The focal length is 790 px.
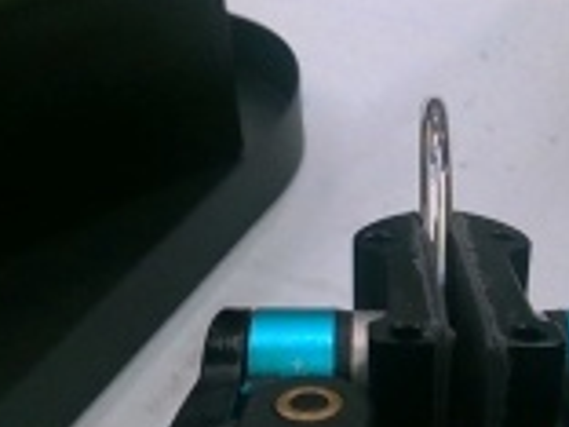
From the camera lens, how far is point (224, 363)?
8.7cm

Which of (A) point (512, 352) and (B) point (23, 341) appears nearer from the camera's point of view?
(A) point (512, 352)

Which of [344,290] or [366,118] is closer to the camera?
[344,290]

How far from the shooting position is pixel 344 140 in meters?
0.334

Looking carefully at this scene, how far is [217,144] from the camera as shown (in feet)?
1.049

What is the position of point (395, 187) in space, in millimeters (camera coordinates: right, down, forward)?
(44, -10, 306)

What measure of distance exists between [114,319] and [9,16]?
9.6 centimetres

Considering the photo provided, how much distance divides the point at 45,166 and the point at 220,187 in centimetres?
6.4

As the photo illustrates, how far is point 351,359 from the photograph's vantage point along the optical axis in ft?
0.280

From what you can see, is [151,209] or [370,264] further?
[151,209]

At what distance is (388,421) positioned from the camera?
8.1cm

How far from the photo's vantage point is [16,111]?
26.6cm

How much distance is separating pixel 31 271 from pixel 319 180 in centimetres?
11.1

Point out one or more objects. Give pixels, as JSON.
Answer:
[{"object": "ring", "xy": [432, 155]}]

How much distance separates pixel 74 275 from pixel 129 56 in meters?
0.078

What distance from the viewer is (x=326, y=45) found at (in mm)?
399

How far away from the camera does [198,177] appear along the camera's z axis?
32.2 cm

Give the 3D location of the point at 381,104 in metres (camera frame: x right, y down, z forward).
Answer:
(0.044, -0.048, 0.353)
